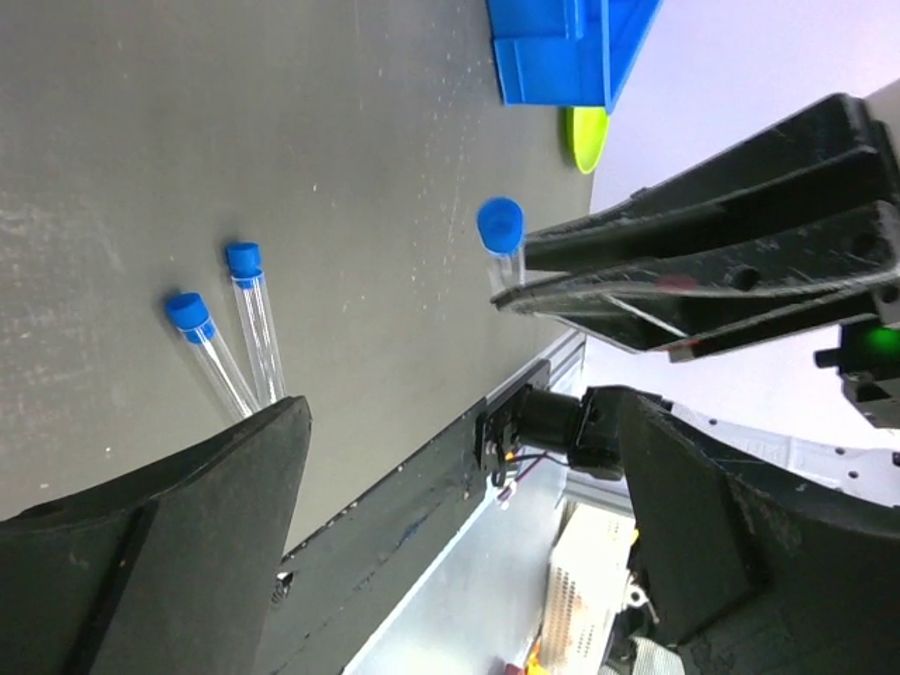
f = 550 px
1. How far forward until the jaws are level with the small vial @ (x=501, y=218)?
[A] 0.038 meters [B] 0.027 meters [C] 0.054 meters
[A] 0.038 meters
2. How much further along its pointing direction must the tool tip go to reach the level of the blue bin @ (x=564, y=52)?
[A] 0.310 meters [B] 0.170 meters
[A] 0.310 meters
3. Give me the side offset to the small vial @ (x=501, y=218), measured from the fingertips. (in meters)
right by 0.010 meters
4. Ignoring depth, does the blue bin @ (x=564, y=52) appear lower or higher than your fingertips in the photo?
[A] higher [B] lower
[A] higher
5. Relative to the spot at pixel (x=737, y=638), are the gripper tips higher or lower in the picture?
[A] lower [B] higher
[B] higher
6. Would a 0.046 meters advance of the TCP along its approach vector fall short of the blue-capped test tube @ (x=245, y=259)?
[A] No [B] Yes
[B] Yes
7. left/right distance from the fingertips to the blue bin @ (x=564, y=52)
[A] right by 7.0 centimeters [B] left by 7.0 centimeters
[A] right by 7.0 centimeters
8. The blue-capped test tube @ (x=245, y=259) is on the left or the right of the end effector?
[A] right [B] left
[B] left
